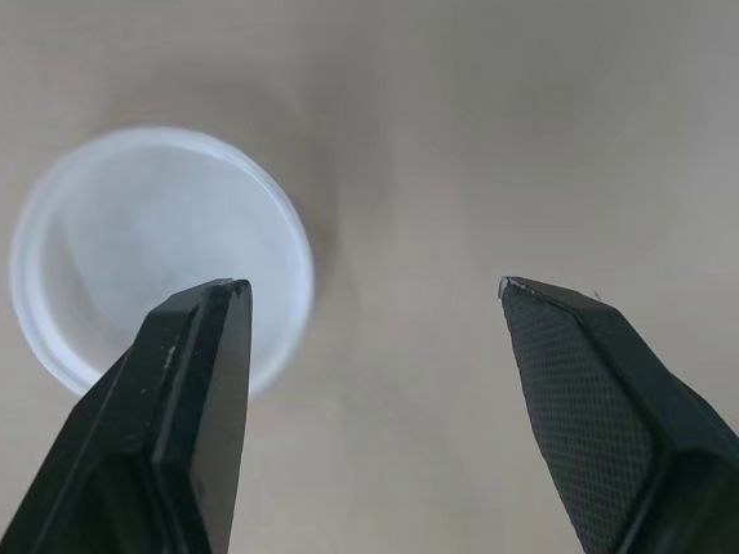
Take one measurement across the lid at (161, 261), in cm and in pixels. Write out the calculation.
Actual span ~ 7.6 cm
Opposite edges: (9, 259), (312, 264)
Apparent span = sqrt((312 - 9)**2 + (264 - 259)**2) = 303 px
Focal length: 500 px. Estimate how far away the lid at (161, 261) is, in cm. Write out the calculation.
Distance from the camera = focal length * actual span / apparent span = 500 * 7.6 / 303 = 12.5 cm
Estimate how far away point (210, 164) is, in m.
0.129
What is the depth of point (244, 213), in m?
0.130
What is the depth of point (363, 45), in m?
0.133
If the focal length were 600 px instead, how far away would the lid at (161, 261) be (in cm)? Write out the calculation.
Distance from the camera = focal length * actual span / apparent span = 600 * 7.6 / 303 = 15.0 cm
